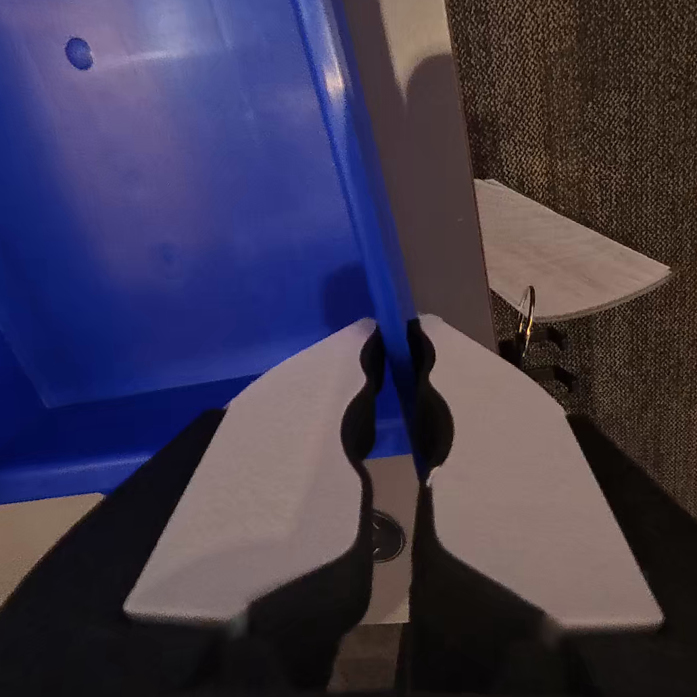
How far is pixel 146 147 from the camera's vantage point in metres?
0.21

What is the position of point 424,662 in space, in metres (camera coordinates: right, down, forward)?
(0.046, 0.182, 0.306)

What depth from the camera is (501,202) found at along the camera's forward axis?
2.547 feet

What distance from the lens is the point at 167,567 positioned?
7.0cm

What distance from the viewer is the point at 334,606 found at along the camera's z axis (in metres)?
0.07

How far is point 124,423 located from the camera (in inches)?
9.37

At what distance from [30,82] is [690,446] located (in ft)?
3.78

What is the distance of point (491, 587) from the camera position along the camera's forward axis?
0.06m

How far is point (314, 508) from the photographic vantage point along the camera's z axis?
3.01 inches

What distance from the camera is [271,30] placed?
181 mm

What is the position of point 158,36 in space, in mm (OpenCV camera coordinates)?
(-61, -102, 190)

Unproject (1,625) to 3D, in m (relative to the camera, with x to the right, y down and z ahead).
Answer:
(-0.039, 0.032, 0.065)

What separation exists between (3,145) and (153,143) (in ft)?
0.19

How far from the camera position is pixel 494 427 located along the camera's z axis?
3.53 inches
